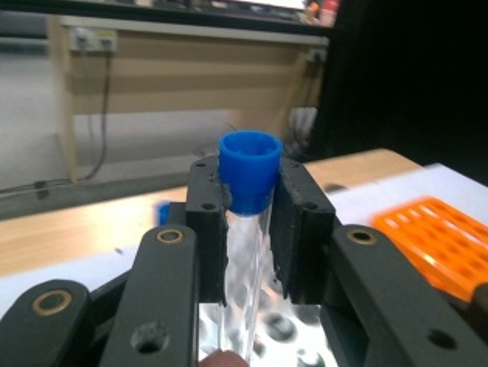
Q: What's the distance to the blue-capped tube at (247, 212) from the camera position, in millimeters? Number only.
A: 101
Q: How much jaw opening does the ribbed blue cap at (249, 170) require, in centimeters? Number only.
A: 1.7
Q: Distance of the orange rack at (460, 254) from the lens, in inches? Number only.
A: 12.4
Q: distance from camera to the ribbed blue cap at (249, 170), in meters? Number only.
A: 0.097
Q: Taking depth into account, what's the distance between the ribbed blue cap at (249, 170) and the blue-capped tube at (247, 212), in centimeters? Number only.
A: 1.3
